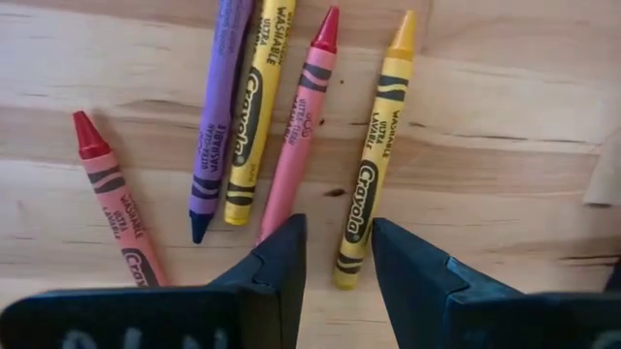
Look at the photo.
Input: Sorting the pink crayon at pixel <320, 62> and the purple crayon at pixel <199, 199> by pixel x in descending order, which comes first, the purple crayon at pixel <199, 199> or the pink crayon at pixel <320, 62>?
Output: The pink crayon.
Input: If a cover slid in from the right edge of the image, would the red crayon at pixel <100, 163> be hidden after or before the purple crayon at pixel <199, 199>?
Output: After.
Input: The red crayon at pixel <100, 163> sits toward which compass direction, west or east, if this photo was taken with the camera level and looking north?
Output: West.
